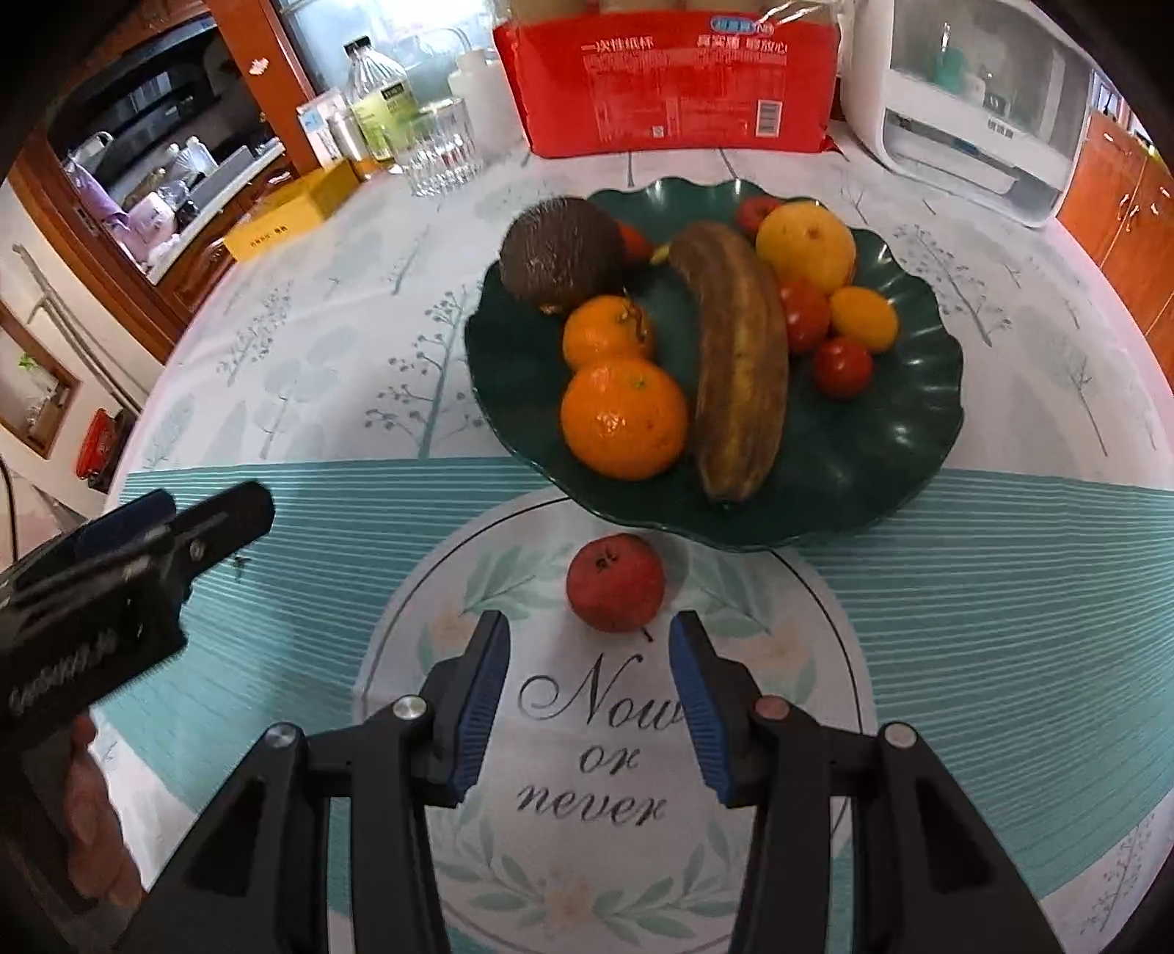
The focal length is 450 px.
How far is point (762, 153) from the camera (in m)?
0.294
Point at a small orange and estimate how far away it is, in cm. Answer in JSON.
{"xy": [621, 415], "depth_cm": 14.6}
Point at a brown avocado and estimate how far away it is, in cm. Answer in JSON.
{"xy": [564, 246], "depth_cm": 16.7}
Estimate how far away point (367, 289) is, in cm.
27.9
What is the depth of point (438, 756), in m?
0.067
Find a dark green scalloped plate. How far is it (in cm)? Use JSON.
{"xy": [850, 461], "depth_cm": 15.8}
